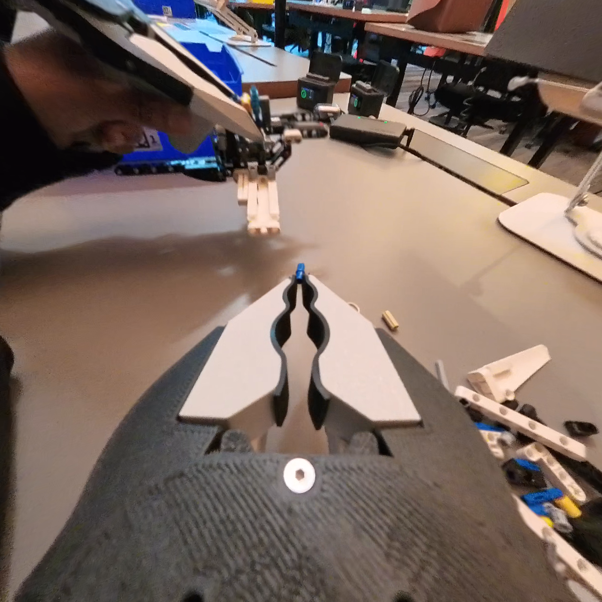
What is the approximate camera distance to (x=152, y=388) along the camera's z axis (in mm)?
71

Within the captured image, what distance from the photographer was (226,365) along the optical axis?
7.9 cm

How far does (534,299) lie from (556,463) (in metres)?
0.160

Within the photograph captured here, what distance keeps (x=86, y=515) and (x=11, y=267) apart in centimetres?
29.4

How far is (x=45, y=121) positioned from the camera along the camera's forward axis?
17.9 cm

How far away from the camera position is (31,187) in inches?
7.96

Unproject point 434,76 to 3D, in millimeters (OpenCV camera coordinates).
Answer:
(1999, -3350, 3776)

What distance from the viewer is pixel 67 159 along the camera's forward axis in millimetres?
203

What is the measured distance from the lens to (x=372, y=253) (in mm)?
278

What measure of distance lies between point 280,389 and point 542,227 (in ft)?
1.410

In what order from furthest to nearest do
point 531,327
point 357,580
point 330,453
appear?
point 531,327 → point 330,453 → point 357,580

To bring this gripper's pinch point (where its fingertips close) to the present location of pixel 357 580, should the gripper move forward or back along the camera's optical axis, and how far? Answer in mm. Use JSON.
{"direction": "back", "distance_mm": 114}

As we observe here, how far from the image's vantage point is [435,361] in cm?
20.0

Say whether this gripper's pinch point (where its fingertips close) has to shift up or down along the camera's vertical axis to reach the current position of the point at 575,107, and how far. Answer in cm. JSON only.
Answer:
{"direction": "up", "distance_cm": 17.2}

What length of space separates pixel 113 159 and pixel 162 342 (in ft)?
0.572

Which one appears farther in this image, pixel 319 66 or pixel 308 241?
pixel 319 66

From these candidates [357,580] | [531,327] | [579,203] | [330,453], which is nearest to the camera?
[357,580]

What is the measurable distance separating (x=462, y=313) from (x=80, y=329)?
32.1cm

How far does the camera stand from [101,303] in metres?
0.212

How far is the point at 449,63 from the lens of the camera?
1.434 m

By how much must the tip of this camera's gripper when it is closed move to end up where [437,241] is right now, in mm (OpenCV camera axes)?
(163, -57, 148)

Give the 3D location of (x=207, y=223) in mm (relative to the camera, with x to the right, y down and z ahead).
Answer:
(-107, -89, 290)

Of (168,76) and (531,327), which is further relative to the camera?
(531,327)

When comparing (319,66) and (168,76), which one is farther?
(319,66)

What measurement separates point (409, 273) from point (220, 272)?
19.2 cm

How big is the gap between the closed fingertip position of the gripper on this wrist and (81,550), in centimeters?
12.9

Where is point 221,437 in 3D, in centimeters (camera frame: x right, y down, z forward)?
(-1.9, 3.3, 6.0)
